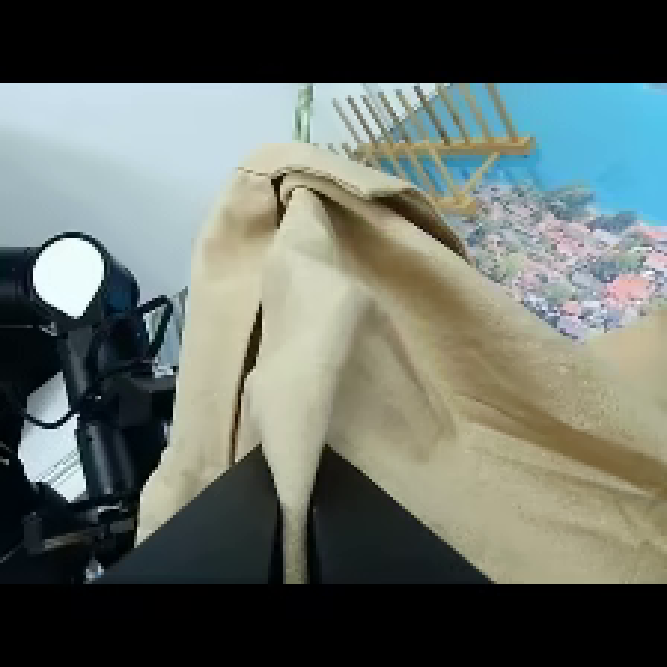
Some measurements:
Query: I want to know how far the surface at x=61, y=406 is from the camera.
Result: 111.1 centimetres
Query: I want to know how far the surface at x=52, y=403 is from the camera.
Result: 114.5 centimetres
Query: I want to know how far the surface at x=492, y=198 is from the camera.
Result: 76.8 centimetres
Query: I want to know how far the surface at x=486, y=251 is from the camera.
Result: 70.0 centimetres
